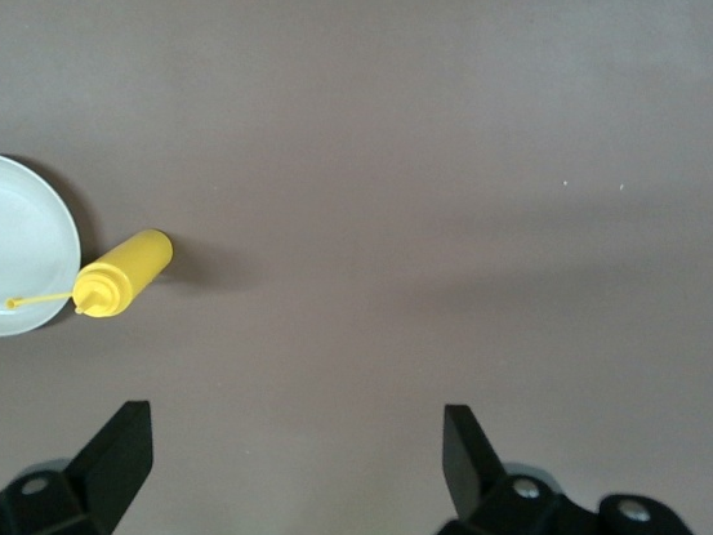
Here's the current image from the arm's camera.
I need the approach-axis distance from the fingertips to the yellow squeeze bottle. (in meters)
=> approx. 0.239 m
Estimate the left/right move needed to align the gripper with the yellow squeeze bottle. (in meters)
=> left 0.171 m
